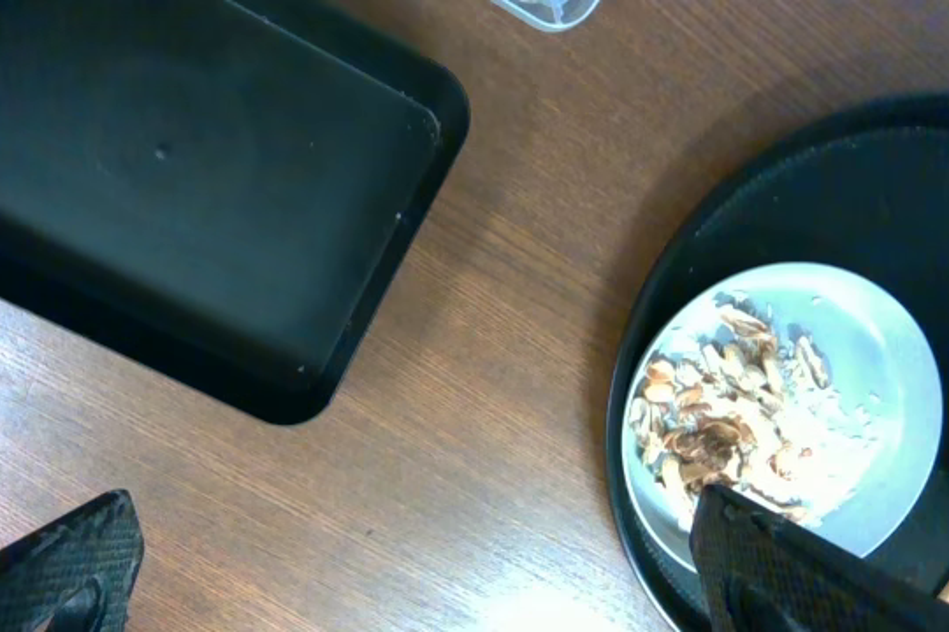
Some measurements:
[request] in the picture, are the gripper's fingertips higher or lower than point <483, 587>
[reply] Higher.
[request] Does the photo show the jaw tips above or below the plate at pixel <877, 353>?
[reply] Below.
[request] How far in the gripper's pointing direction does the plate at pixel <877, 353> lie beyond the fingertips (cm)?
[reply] About 21.5 cm.
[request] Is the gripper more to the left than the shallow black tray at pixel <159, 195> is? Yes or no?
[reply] No.
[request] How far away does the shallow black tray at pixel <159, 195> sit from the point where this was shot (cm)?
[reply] About 29.4 cm.
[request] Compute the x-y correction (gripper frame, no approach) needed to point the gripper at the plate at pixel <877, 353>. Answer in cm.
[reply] Right by 26.4 cm and down by 9.0 cm.
